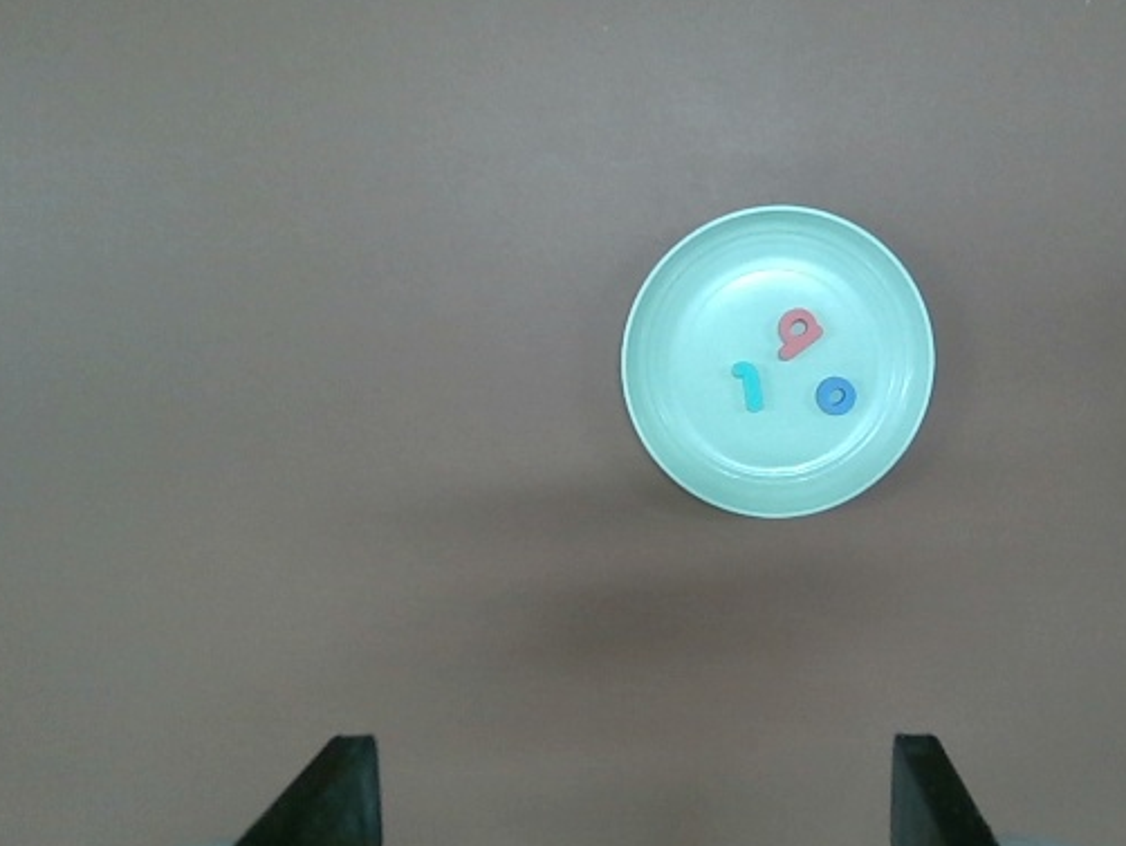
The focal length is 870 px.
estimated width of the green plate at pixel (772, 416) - 196 millimetres
